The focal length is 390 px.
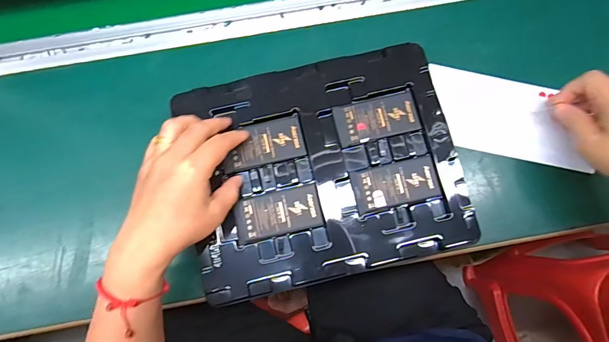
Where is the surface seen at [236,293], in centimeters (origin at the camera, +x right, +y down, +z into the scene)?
(-6.5, 11.8, 37.1)

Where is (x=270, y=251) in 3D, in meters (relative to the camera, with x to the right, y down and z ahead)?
(-0.034, 0.079, 0.380)

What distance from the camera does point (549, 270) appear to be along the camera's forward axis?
81.0 cm

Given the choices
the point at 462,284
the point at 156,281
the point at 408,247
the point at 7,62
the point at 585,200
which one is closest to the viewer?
the point at 156,281

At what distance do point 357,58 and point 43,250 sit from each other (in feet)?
1.322

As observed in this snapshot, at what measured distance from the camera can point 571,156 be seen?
43.3 centimetres

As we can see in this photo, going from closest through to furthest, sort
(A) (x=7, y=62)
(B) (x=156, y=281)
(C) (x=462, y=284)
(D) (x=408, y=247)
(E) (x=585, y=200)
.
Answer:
(B) (x=156, y=281) → (D) (x=408, y=247) → (E) (x=585, y=200) → (A) (x=7, y=62) → (C) (x=462, y=284)

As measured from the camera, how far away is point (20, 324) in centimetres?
41.6

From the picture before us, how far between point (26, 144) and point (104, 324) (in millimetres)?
254

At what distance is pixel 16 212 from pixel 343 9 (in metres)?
0.451

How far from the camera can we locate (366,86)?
0.409m

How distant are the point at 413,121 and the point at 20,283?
0.459 meters

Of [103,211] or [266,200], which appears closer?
[266,200]

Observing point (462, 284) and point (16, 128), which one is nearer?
point (16, 128)

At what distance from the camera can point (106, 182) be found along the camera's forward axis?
441mm

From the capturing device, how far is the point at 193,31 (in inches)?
18.95

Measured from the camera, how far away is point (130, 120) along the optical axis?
0.451 m

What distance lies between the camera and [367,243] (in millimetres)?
378

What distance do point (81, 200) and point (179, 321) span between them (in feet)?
0.690

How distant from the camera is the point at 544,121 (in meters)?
0.444

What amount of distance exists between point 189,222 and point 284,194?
0.104 meters

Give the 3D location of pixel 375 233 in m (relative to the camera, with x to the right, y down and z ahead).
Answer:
(0.069, 0.061, 0.380)

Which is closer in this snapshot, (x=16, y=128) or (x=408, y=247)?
(x=408, y=247)
